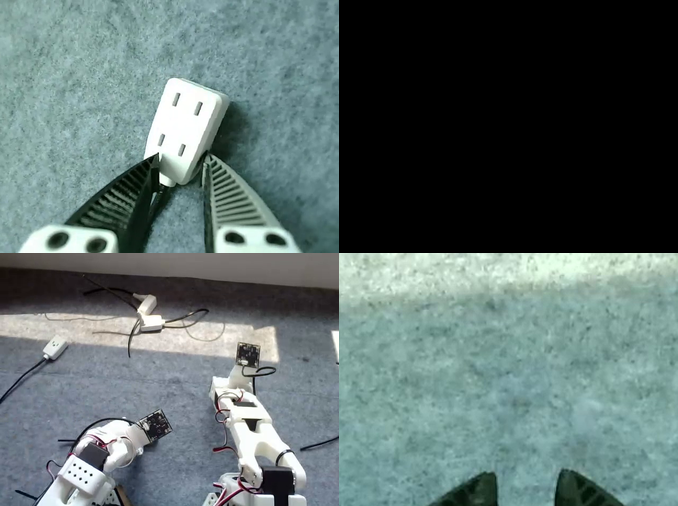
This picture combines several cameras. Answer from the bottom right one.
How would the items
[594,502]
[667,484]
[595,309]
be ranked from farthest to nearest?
[595,309], [667,484], [594,502]

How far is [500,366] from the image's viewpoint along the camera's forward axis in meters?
0.158

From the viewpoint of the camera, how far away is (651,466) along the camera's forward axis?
141mm

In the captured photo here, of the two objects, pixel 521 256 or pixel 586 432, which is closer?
pixel 586 432

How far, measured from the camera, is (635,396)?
148mm

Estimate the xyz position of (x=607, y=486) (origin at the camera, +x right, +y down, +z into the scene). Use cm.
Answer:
(2.9, 3.1, 14.2)

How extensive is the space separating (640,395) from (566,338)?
3.0 centimetres

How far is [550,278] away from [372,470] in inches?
3.29

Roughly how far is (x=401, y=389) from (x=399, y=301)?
1.24 inches

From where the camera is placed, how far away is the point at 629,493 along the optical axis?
0.140 metres

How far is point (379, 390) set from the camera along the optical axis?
161 millimetres

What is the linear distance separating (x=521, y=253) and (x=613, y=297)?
0.035 meters

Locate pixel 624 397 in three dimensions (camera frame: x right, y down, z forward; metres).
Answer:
(0.035, 0.006, 0.149)

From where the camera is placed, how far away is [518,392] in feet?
0.505

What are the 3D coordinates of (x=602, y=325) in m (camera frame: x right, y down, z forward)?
(0.030, -0.018, 0.158)

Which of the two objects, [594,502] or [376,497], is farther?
[376,497]

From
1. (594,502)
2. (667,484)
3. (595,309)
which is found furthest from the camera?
(595,309)

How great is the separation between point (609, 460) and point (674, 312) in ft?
0.171

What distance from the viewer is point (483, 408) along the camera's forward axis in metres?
0.154

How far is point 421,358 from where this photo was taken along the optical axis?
6.40 inches

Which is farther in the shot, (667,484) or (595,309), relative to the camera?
(595,309)

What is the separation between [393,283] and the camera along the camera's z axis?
0.174 m
